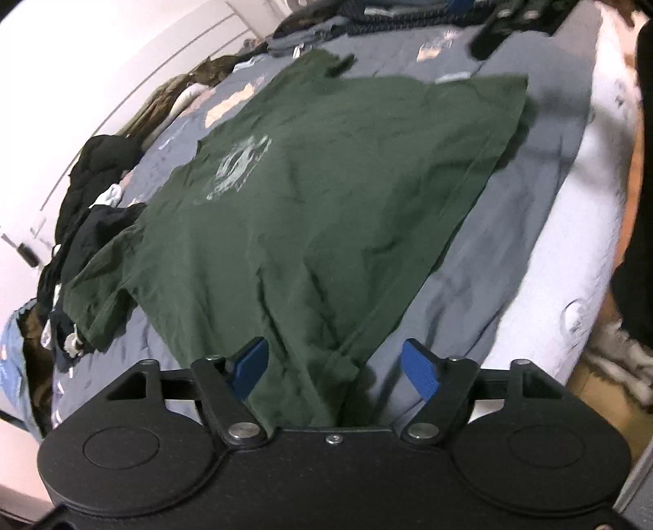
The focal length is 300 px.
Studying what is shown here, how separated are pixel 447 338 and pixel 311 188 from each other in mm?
201

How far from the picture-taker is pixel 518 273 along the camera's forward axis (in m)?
0.18

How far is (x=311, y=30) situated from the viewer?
0.70m

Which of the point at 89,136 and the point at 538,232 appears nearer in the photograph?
the point at 538,232

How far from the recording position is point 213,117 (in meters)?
0.80

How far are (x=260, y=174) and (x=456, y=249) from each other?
268mm

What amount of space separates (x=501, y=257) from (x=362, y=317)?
0.10 metres

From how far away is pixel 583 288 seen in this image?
0.15m

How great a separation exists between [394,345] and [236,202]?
0.28 meters

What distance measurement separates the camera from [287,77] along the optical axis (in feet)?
1.79

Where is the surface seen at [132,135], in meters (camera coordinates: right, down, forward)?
(-0.976, -0.645, 1.131)

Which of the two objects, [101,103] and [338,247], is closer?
[338,247]

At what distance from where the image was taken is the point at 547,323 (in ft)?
0.50

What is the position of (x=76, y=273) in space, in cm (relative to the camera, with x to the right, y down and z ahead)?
(-49.8, 0.9, 43.2)

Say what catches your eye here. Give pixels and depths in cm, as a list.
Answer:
- dark green T-shirt (310, 212): 28.0 cm
- bed (510, 261): 18.3 cm

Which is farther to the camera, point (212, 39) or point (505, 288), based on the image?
point (212, 39)

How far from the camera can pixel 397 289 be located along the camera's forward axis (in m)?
0.20

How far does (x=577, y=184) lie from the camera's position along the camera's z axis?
182 mm
